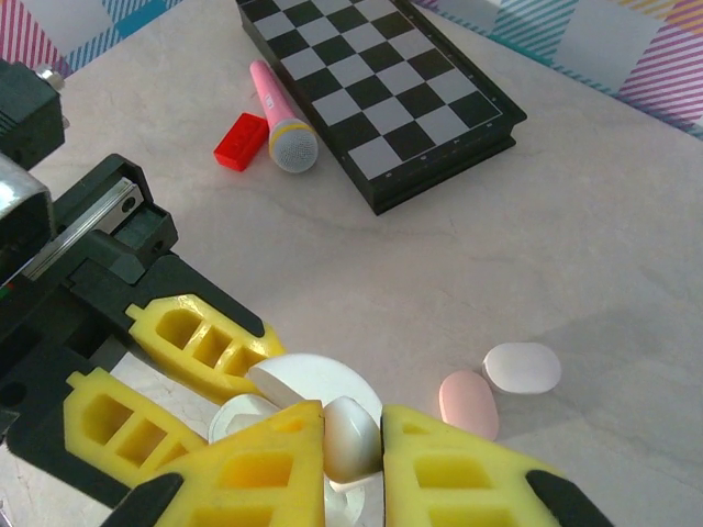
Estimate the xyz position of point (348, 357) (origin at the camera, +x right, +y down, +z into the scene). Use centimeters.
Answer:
(0.2, 8.2, 38.3)

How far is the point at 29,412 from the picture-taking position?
105 millimetres

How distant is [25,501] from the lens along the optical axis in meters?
0.35

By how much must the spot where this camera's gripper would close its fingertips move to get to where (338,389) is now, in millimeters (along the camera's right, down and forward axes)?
(-3, -2, 21)

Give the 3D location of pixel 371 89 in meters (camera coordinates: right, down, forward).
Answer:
(0.028, -0.190, 0.466)

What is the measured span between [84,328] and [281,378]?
6.8cm

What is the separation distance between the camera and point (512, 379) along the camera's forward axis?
1.124ft

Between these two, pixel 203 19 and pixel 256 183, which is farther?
pixel 203 19

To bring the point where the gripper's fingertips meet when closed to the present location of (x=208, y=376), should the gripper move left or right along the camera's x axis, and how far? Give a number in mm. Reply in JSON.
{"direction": "left", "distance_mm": 42}

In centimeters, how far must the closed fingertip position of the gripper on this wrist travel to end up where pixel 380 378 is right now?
28.8

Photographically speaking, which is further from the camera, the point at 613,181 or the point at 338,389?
the point at 613,181

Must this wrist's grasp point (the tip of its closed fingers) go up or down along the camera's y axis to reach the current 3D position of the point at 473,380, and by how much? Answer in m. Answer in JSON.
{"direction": "down", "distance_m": 0.057}

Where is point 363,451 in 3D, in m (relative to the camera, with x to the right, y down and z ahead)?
(0.003, 0.036, 0.082)

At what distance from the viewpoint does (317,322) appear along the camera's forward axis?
1.306 feet

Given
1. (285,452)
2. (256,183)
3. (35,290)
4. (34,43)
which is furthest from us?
(34,43)

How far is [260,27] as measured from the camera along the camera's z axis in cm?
52.0

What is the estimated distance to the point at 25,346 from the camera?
11.3cm

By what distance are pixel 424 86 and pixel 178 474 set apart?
18.52 inches

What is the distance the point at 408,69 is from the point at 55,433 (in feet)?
1.55

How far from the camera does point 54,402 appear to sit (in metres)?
0.11

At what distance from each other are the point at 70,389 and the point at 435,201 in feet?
1.27

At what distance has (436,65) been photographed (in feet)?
1.56

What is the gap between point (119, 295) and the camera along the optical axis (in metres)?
0.12

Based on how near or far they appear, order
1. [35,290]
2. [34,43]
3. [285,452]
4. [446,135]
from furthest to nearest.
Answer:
[34,43] > [446,135] > [35,290] > [285,452]

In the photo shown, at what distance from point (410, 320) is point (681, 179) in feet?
1.06

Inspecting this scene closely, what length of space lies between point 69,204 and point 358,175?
1.069 ft

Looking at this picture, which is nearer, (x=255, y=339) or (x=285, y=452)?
(x=285, y=452)
